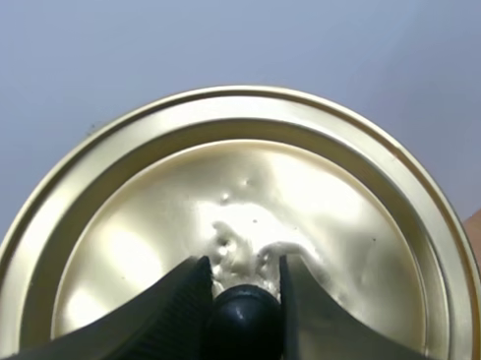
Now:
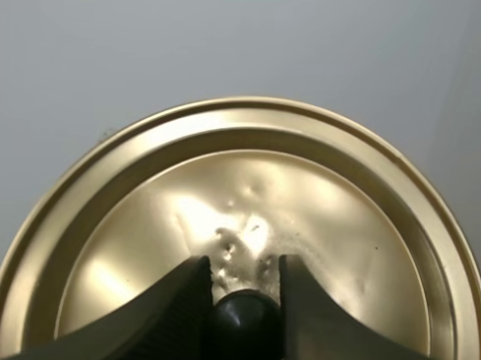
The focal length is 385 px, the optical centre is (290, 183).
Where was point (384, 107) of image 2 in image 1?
out of view
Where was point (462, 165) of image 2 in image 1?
[458, 28]
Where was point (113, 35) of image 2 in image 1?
out of view
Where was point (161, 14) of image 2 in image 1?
out of view
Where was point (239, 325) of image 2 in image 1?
moved
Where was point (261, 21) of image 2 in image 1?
out of view
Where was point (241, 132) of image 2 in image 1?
moved
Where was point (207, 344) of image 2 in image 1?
on the gripper
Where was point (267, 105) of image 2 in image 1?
moved
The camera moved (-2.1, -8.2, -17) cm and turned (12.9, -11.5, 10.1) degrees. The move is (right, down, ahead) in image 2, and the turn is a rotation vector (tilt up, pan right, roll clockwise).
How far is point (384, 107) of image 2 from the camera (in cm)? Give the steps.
Match in image 1: out of view, so can't triangulate
Estimated depth: about 48.1 cm
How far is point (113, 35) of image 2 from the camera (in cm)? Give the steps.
Match in image 1: out of view, so can't triangulate
Estimated depth: about 35.3 cm
